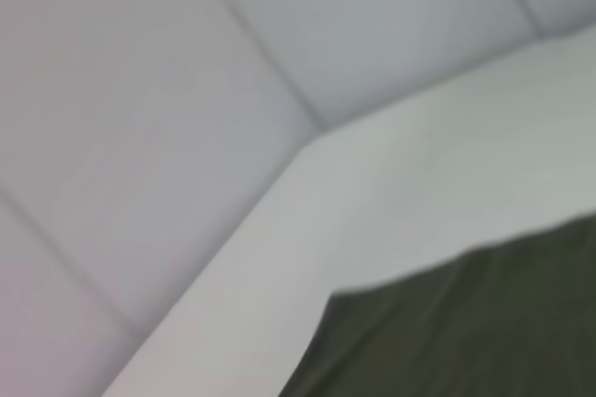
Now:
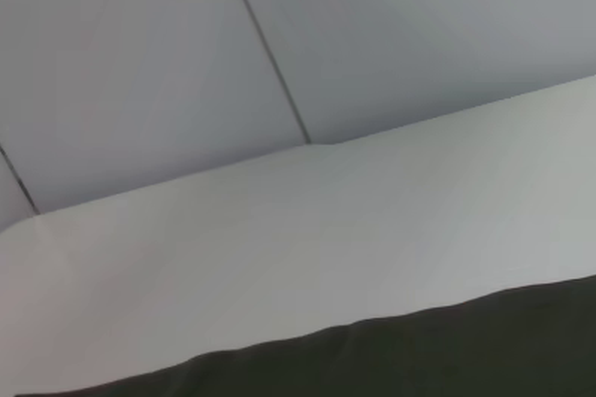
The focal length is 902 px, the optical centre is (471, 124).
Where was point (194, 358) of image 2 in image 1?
[465, 251]
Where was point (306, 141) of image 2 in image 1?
[540, 34]
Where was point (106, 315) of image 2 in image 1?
[390, 219]
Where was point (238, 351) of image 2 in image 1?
[500, 243]
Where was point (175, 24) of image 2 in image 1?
out of view
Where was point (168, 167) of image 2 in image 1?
[420, 79]
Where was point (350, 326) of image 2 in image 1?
[593, 213]
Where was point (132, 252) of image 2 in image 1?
[402, 161]
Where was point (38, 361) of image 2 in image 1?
[343, 263]
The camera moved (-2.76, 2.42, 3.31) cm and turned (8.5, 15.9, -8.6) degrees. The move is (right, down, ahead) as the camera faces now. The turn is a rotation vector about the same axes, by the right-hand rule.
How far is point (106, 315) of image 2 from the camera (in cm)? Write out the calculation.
Match in image 1: (390, 219)
Lens distortion: small
Without the rotation = (390, 219) rotated by (-8.5, -15.9, 8.6) degrees = (93, 335)
Shift in y = 335 - 315 = 20 px
Pixels from centre = 335 - 124 = 211 px
Depth = (focal length * move down - pixels from centre * move ahead) / shift = (902 * 2.42 - 211 * 3.31) / 20 = (2182.84 - 698.41) / 20 = 1484.43 / 20 = 74.2 cm
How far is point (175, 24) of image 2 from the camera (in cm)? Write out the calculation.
Match in image 1: out of view, so can't triangulate
Depth ~ 92.9 cm
